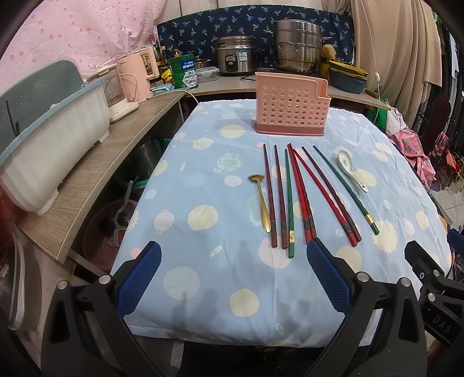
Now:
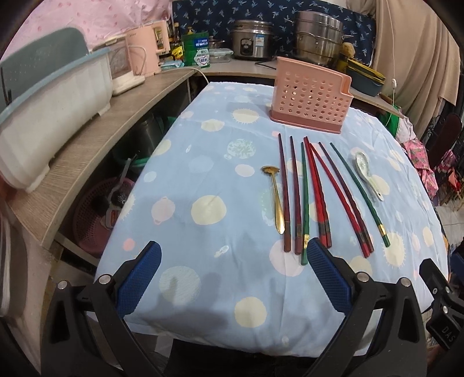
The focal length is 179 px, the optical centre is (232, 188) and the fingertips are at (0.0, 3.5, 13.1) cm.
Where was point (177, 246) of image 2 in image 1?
[177, 249]
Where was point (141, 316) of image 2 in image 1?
[143, 316]
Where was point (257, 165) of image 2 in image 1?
[244, 175]
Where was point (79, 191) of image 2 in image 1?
[88, 211]
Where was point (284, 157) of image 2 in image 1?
[269, 164]
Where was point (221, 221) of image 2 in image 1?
[214, 226]
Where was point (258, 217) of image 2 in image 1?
[246, 220]
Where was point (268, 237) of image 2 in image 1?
[256, 236]
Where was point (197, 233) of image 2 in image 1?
[194, 237]
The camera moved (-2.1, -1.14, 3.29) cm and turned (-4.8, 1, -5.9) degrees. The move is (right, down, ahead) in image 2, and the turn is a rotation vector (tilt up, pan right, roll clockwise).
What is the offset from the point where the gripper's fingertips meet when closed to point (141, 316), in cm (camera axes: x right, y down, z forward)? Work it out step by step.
Match in image 1: (143, 316)
Lens distortion: too large to triangulate
Depth ≈ 13.8 cm
Right of the camera ≈ -10.0 cm
Down from the camera ≈ 14.0 cm
From the fingertips = (right, down, depth) − fingertips = (-10.0, 14.0, 13.8) − (0.0, 3.5, 13.1) = (-10.0, 10.5, 0.7) cm
Between the fingers? no
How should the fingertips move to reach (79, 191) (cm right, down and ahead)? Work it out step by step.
Match in image 1: (88, 211)
Lens distortion: too large to triangulate
Depth ≈ 20.6 cm
Right of the camera ≈ -24.3 cm
Down from the camera ≈ 0.5 cm
From the fingertips = (right, down, depth) − fingertips = (-24.3, 0.5, 20.6) − (0.0, 3.5, 13.1) = (-24.3, -3.0, 7.5) cm
Between the fingers? no
